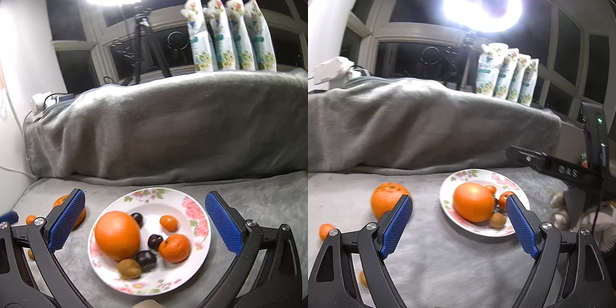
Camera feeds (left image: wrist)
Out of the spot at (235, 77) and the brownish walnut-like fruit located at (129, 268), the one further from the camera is the spot at (235, 77).
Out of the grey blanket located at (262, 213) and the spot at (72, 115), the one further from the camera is the spot at (72, 115).
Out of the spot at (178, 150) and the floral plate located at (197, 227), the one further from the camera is the spot at (178, 150).
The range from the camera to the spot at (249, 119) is 19.0 cm.
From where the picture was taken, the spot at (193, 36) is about 28.1 cm away.
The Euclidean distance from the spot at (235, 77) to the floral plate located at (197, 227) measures 22.3 cm.
